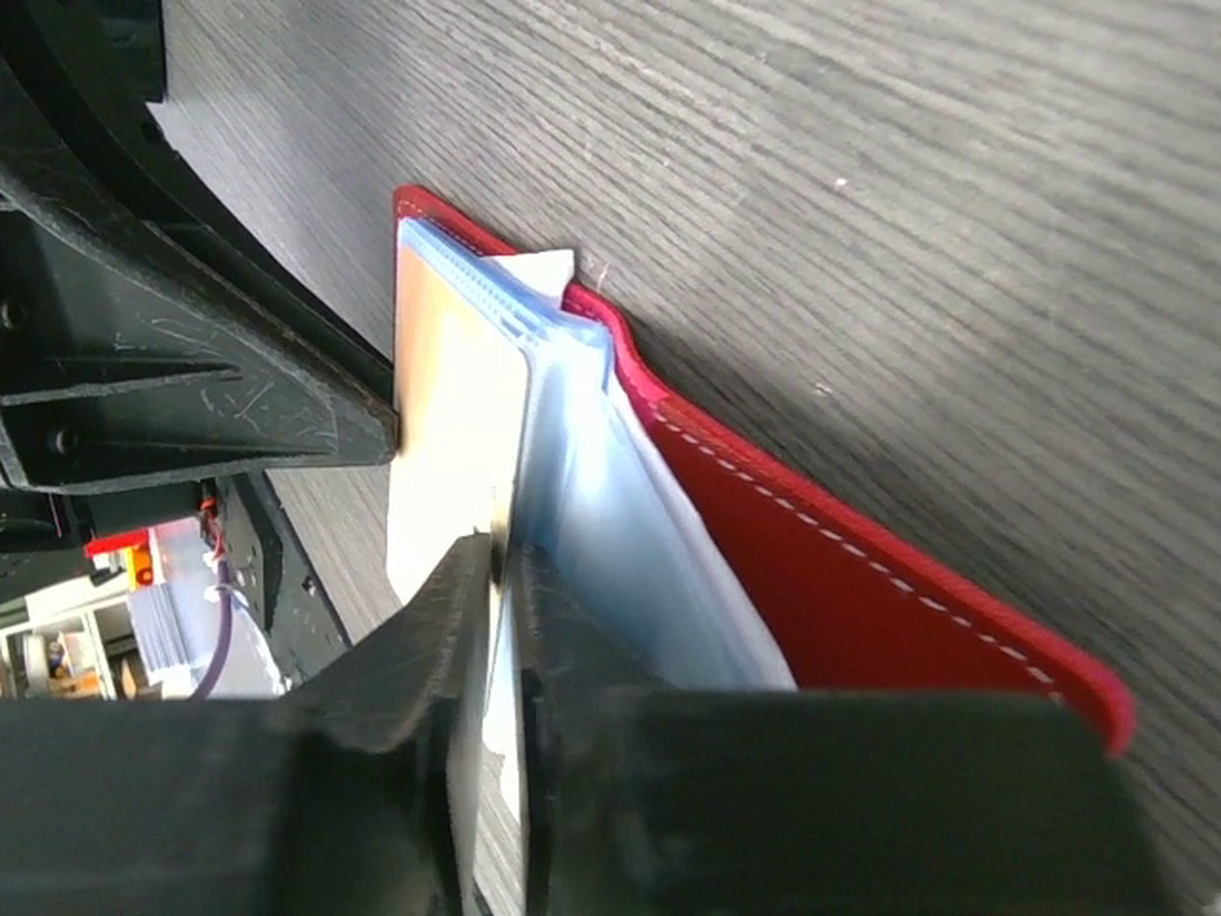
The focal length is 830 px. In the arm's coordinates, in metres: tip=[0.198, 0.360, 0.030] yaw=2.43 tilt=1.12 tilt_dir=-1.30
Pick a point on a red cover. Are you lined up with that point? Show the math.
Red cover: pixel (884, 624)
Going straight down, the gripper lands at: (555, 538)
Error right in the picture ≈ 0.070 m
Error up in the picture ≈ 0.020 m (measured parallel to the ground, though from here the point appears below the landing spot)
Picture right, in the arm's axes = (cos(yaw), sin(yaw)) = (cos(2.43), sin(2.43)) = (-0.757, 0.653)
Picture up, in the arm's axes = (-sin(yaw), cos(yaw)) = (-0.653, -0.757)
Move = error right * picture right + error up * picture up = 0.070 * (-0.757, 0.653) + 0.020 * (-0.653, -0.757) = (-0.066, 0.031) m
New position = tip + move = (0.198, 0.360) + (-0.066, 0.031) = (0.132, 0.391) m
Length of the move = sqrt((-0.066)^2 + 0.031^2) = 0.073 m
Lined up (within 0.02 m)? 0.073 >= 0.02, so no
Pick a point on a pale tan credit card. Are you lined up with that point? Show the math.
Pale tan credit card: pixel (456, 363)
Going straight down, the gripper lands at: (555, 538)
Error right in the picture ≈ -0.016 m
Error up in the picture ≈ 0.031 m
Picture right, in the arm's axes = (cos(yaw), sin(yaw)) = (cos(2.43), sin(2.43)) = (-0.757, 0.653)
Picture up, in the arm's axes = (-sin(yaw), cos(yaw)) = (-0.653, -0.757)
Move = error right * picture right + error up * picture up = -0.016 * (-0.757, 0.653) + 0.031 * (-0.653, -0.757) = (-0.008, -0.034) m
New position = tip + move = (0.198, 0.360) + (-0.008, -0.034) = (0.190, 0.326) m
Length of the move = sqrt((-0.008)^2 + (-0.034)^2) = 0.035 m
Lined up (within 0.02 m)? 0.035 >= 0.02, so no
